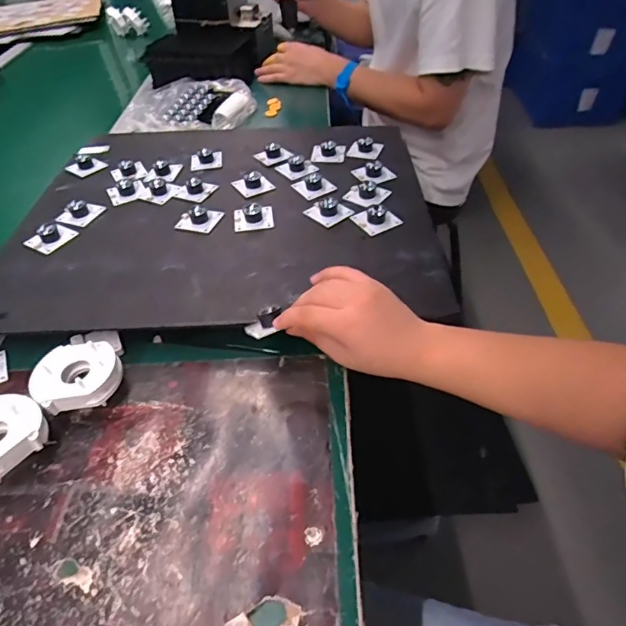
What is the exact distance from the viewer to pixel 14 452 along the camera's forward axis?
0.361 meters

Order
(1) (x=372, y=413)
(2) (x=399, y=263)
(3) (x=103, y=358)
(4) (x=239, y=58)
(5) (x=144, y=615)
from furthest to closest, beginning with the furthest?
(4) (x=239, y=58)
(1) (x=372, y=413)
(2) (x=399, y=263)
(3) (x=103, y=358)
(5) (x=144, y=615)

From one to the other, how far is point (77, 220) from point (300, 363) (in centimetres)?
34.1

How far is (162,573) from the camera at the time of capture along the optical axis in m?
0.320

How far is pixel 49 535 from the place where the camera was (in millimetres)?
341

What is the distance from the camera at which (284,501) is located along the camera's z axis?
0.350 m

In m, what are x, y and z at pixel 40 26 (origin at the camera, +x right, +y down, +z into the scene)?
(-0.758, -0.794, 1.312)

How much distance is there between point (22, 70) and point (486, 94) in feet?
3.558

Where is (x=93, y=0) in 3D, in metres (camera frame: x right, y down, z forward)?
(-0.690, -0.981, 1.483)

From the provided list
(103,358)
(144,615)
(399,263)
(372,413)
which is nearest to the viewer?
(144,615)

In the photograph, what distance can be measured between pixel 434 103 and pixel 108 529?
832 millimetres

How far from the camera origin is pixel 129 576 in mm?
319

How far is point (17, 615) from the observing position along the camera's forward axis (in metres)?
0.308

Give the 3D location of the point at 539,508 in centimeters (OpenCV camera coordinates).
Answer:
(39.1, 33.7, 81.4)

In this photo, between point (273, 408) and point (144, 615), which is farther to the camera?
point (273, 408)

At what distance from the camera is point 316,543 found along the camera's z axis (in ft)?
1.080

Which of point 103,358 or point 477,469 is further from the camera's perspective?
point 477,469

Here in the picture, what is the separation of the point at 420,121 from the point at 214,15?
48.6 cm

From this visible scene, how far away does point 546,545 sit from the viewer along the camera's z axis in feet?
2.728

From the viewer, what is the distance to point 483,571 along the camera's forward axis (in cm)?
89.4

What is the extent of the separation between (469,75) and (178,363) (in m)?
0.702

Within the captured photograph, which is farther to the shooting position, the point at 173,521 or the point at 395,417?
the point at 395,417

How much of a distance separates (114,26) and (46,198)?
911 mm
